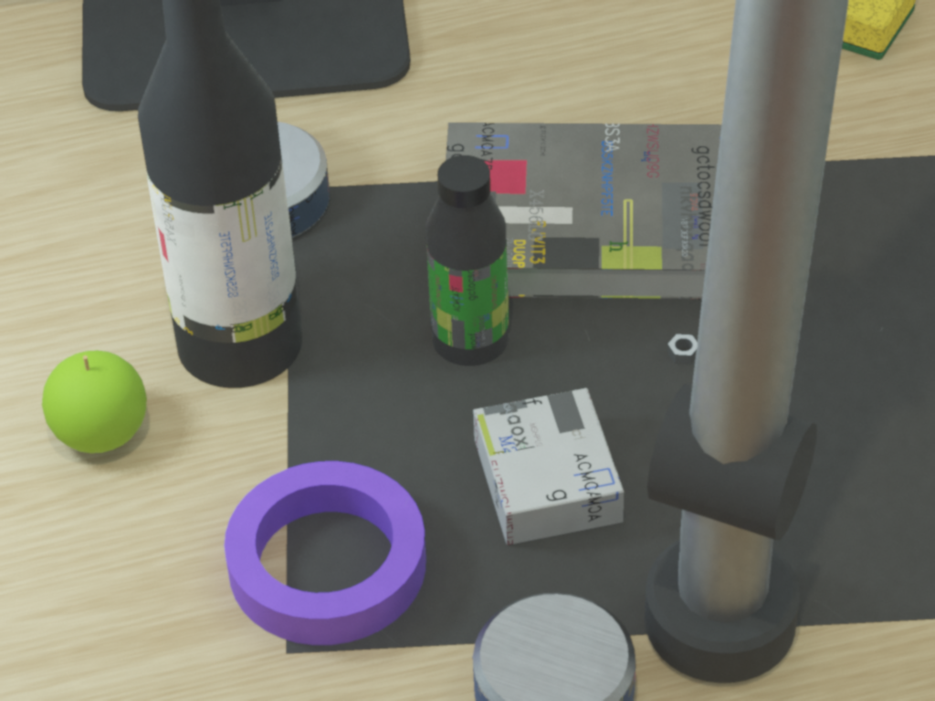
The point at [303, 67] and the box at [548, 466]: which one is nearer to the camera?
box at [548, 466]

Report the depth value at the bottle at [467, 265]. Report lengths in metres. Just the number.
1.41

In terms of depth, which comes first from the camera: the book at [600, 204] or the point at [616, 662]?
point at [616, 662]

